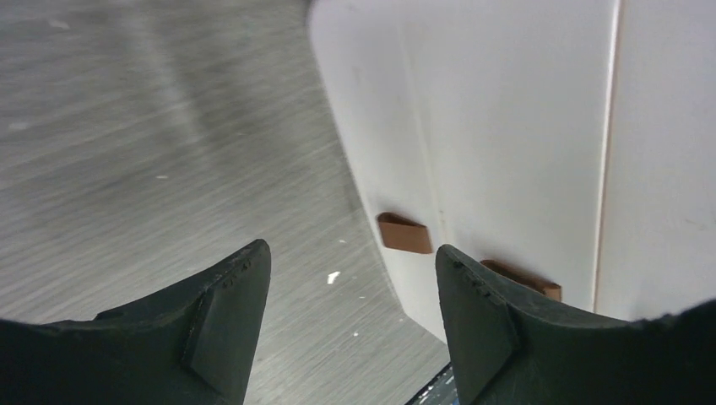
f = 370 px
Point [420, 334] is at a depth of 13.5in.
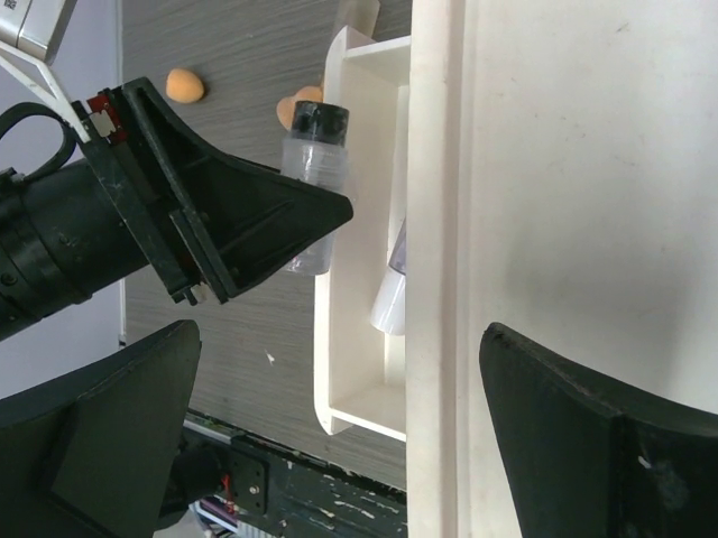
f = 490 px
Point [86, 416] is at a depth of 3.2in.
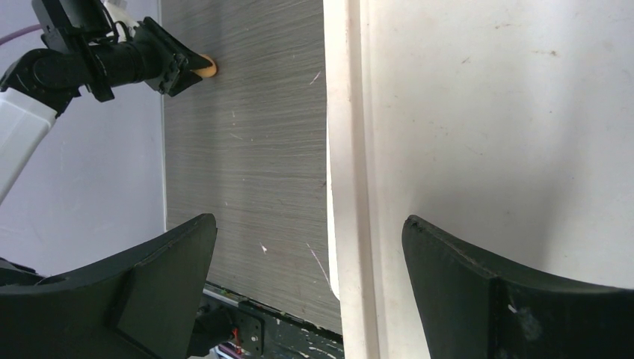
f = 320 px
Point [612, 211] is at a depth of 4.1in.
